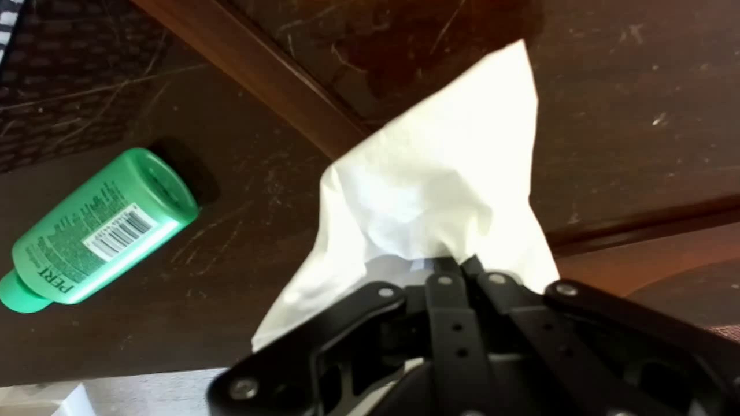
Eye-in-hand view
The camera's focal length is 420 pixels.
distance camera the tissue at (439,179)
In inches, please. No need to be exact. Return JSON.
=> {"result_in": 5}
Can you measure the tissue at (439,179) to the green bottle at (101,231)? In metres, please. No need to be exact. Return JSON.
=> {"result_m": 0.14}
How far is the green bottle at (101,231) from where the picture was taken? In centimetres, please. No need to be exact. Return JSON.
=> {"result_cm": 17}
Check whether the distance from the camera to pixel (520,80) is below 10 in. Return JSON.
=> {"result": true}
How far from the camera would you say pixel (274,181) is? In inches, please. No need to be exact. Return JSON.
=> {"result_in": 7}
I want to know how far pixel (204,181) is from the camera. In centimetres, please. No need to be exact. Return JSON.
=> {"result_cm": 19}
